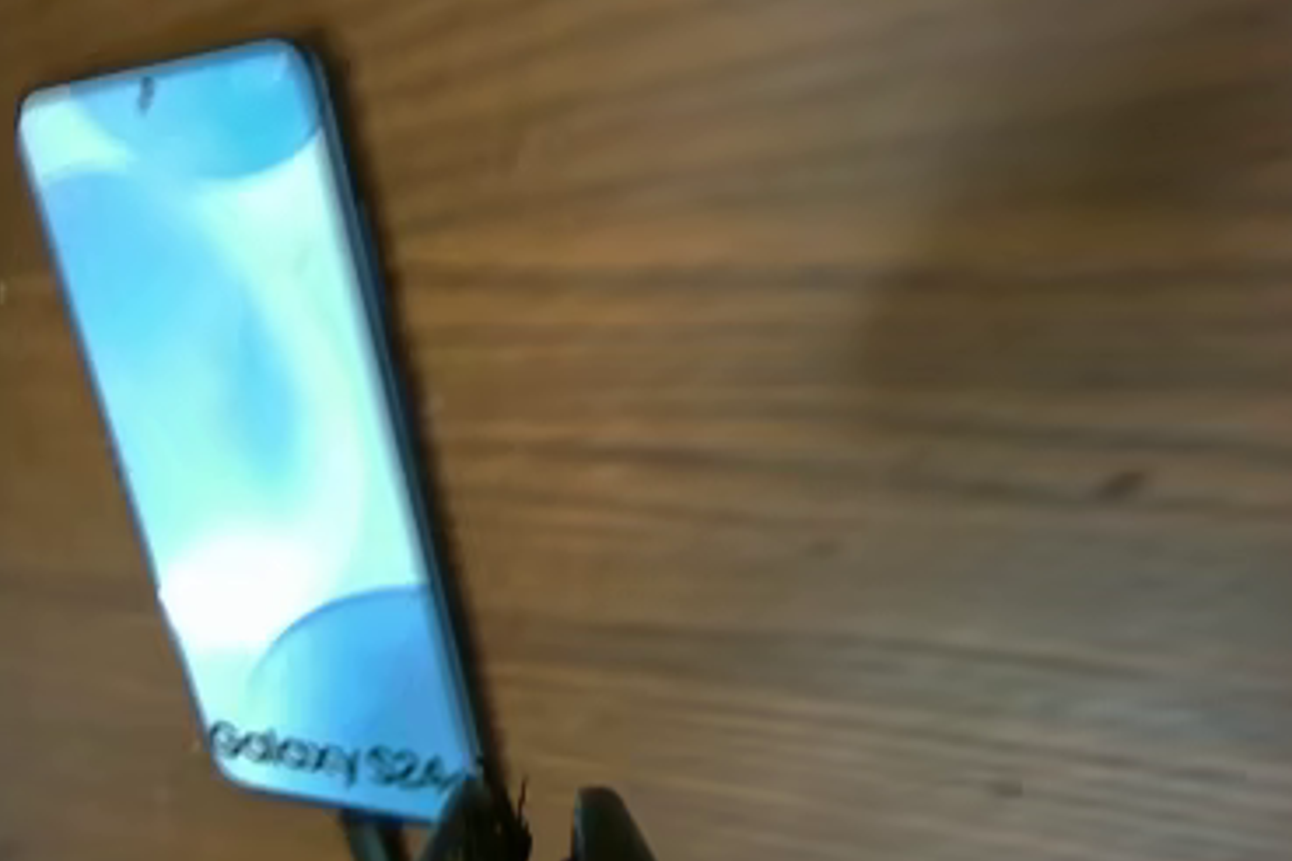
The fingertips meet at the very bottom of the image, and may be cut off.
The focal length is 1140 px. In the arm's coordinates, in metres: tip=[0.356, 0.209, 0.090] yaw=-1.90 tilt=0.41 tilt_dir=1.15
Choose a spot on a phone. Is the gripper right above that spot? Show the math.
Phone: pixel (190, 166)
Spot straight below the gripper: (821, 422)
Gap right in the picture ≈ -0.114 m
Gap up in the picture ≈ 0.034 m
Picture right, in the arm's axes = (cos(yaw), sin(yaw)) = (cos(-1.90), sin(-1.90)) = (-0.323, -0.946)
Picture up, in the arm's axes = (-sin(yaw), cos(yaw)) = (0.946, -0.323)
Move = gap right × picture right + gap up × picture up = -0.114 × (-0.323, -0.946) + 0.034 × (0.946, -0.323) = (0.069, 0.097) m
Target = tip + move = (0.356, 0.209) + (0.069, 0.097) = (0.425, 0.306) m
Length of the move = √(0.069² + 0.097²) = 0.119 m
Lined up (within 0.02 m)? 0.119 ≥ 0.02, so no
